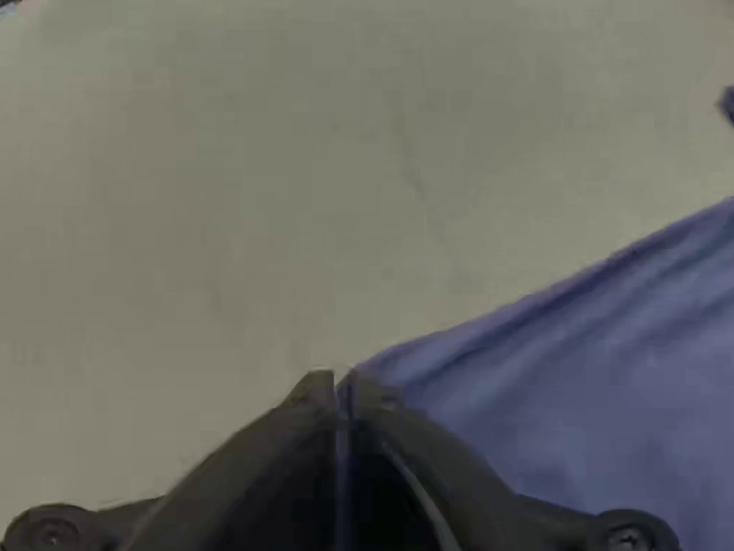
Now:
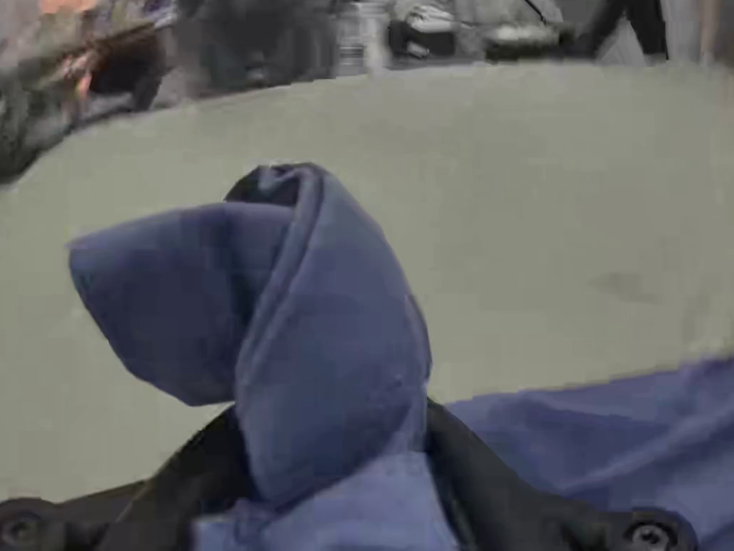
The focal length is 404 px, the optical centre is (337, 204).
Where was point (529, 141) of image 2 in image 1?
[542, 39]
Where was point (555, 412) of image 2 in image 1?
moved
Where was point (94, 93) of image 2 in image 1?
out of view
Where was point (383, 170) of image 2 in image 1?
[317, 90]
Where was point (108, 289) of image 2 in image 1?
moved
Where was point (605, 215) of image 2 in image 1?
[683, 210]
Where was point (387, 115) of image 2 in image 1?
out of view
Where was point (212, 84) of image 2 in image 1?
out of view
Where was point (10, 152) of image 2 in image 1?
out of view
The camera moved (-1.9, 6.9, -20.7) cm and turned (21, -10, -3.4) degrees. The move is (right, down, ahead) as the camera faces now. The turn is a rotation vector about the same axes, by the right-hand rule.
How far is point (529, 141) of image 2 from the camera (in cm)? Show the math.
Match in image 1: (542, 39)
Lens distortion: too large to triangulate
Depth by eye ≈ 52.6 cm
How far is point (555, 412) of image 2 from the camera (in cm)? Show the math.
Match in image 1: it moved, so can't triangulate
Depth by eye ≈ 13.3 cm
